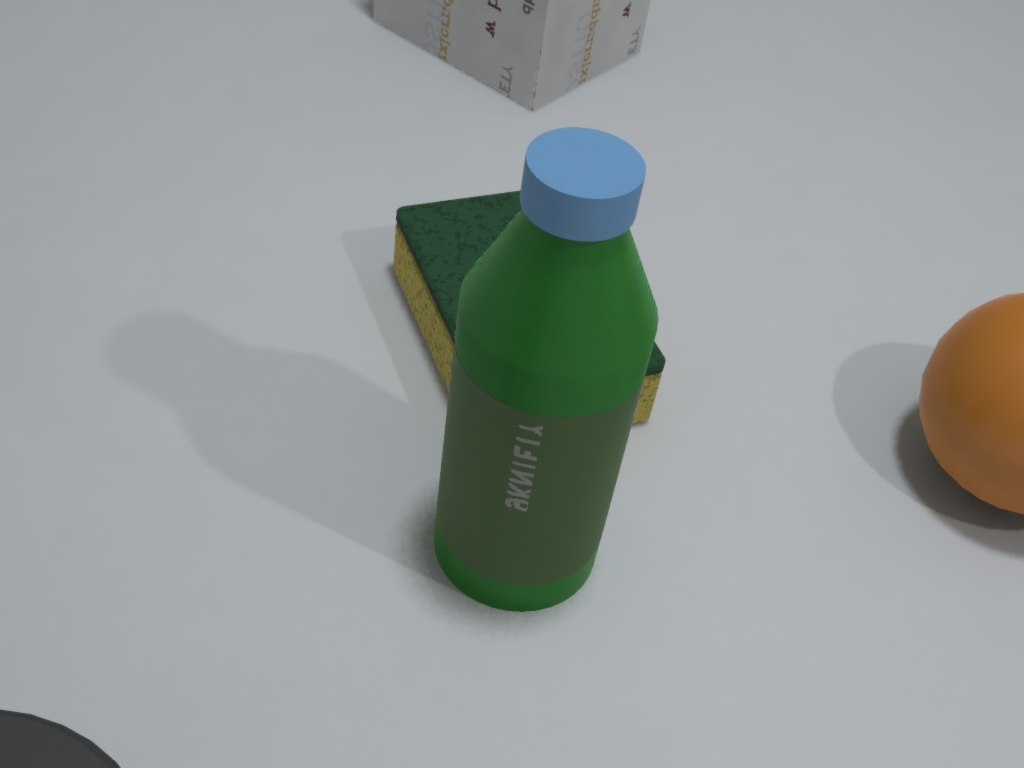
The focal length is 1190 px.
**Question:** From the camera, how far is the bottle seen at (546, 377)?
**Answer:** 30.8 cm

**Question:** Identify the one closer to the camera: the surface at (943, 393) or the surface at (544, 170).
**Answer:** the surface at (544, 170)

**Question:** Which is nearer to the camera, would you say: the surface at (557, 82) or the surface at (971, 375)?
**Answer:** the surface at (971, 375)

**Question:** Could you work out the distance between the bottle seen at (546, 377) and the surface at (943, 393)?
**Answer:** 17.6 cm

